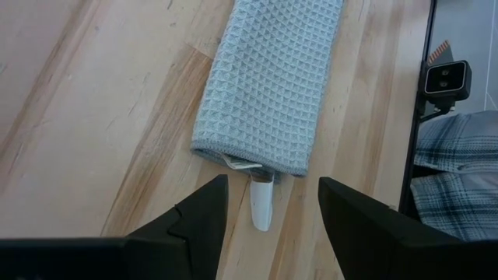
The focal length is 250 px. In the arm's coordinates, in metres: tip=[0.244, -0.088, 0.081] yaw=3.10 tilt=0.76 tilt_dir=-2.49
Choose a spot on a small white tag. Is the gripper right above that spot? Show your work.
Small white tag: pixel (261, 204)
Where the gripper would land: (198, 180)
Error right in the picture ≈ 0.045 m
Error up in the picture ≈ -0.018 m
Picture right, in the arm's axes = (cos(yaw), sin(yaw)) = (cos(3.10), sin(3.10)) = (-0.999, 0.042)
Picture up, in the arm's axes = (-sin(yaw), cos(yaw)) = (-0.042, -0.999)
Move = error right × picture right + error up × picture up = 0.045 × (-0.999, 0.042) + (-0.018) × (-0.042, -0.999) = (-0.044, 0.020) m
Target = tip + move = (0.244, -0.088) + (-0.044, 0.020) = (0.200, -0.068) m
Distance to move = √((-0.044)² + 0.020²) = 0.048 m
Lined up (within 0.02 m)? 0.048 ≥ 0.02, so no
